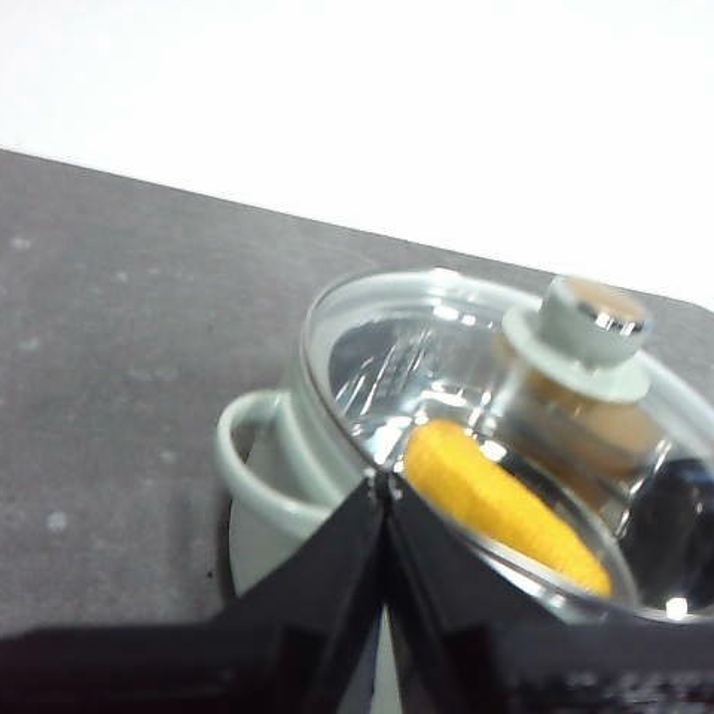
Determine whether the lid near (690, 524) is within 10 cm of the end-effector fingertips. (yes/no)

No.

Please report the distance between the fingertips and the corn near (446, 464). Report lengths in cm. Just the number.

22

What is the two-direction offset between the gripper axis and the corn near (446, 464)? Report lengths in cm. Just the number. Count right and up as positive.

(3, -10)

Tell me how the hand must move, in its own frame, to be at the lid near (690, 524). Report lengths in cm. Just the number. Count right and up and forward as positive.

(16, -13, 18)

